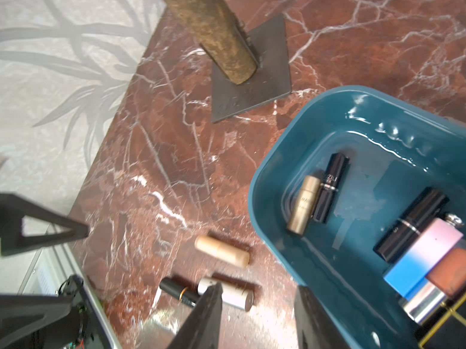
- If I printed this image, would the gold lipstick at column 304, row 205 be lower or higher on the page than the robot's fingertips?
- higher
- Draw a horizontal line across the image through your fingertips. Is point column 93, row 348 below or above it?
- below
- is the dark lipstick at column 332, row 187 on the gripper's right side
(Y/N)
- Y
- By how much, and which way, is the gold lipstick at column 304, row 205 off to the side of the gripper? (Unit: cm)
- right 5.3 centimetres
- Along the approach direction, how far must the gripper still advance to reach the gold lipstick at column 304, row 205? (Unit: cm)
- 13.2 centimetres
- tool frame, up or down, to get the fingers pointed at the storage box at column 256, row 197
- down
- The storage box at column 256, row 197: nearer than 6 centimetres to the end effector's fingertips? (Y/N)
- N
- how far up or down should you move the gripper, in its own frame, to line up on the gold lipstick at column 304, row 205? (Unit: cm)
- down 4.0 centimetres
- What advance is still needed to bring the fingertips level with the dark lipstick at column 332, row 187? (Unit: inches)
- 5.2 inches
